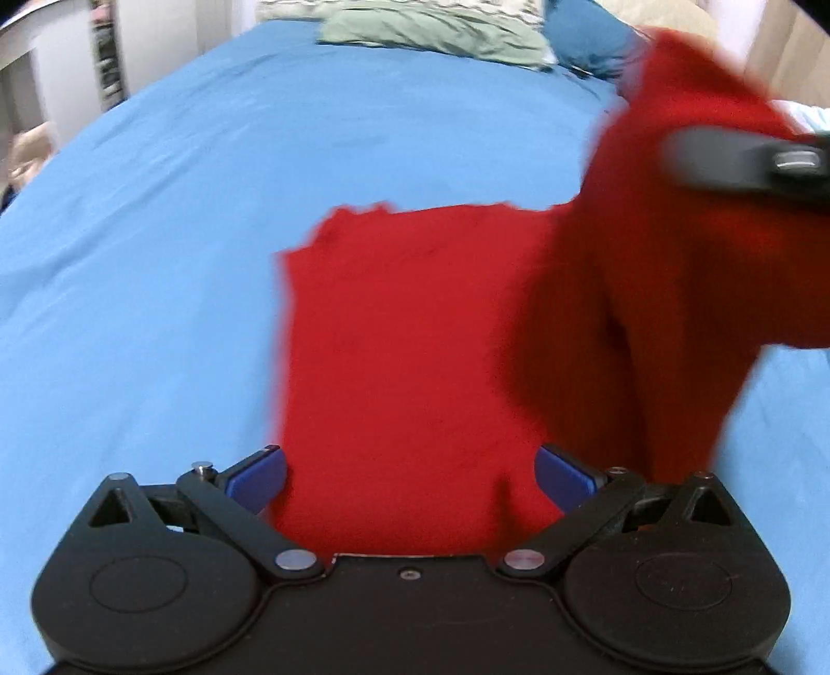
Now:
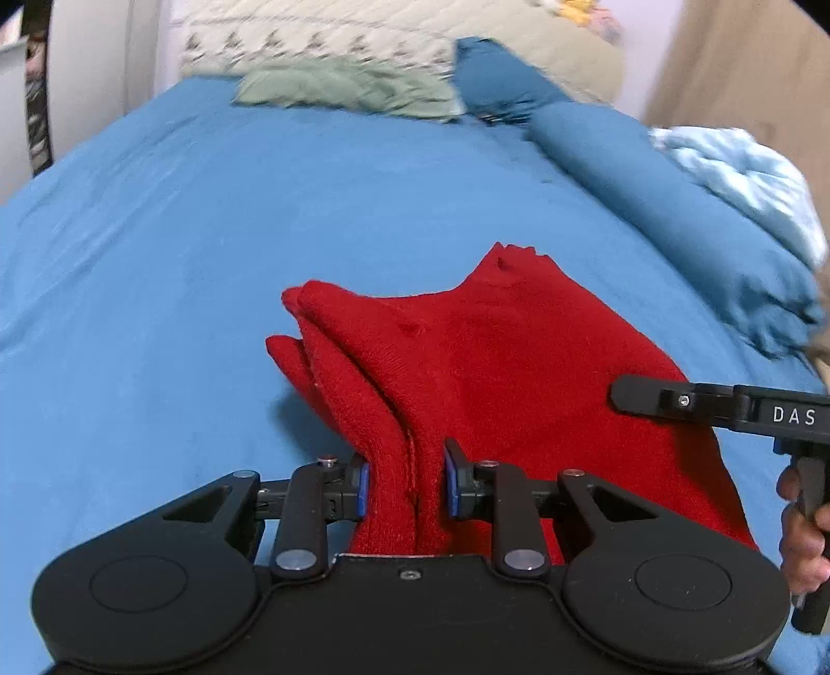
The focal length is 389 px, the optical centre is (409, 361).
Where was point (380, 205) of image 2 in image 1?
[471, 141]
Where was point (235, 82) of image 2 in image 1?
[318, 23]
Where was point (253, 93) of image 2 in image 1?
[337, 32]
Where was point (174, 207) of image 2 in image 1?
[253, 134]
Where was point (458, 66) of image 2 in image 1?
[548, 17]
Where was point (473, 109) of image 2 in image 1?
[564, 61]
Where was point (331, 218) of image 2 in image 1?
[419, 149]
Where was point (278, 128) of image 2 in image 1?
[363, 65]
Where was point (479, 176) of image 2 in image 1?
[573, 124]
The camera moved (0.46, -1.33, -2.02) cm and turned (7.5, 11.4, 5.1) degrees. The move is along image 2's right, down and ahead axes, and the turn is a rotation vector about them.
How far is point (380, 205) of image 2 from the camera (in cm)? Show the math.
Match in image 1: (471, 141)
Lens distortion: too large to triangulate
Depth by eye ≈ 47.5 cm
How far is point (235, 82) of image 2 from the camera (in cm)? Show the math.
Match in image 1: (318, 23)
Lens distortion: too large to triangulate
Depth by eye ≈ 86.7 cm
